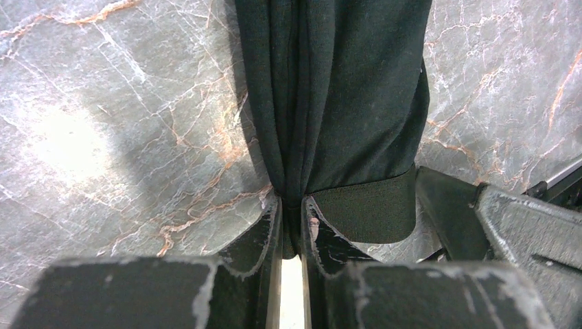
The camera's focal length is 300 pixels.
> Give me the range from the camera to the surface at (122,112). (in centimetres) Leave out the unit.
11.6
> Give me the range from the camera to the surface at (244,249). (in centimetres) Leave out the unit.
8.3
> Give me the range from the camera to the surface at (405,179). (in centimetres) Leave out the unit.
17.3
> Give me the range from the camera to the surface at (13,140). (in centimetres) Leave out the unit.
10.3
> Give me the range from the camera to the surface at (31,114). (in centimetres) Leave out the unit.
10.3
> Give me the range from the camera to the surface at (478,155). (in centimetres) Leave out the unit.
23.0
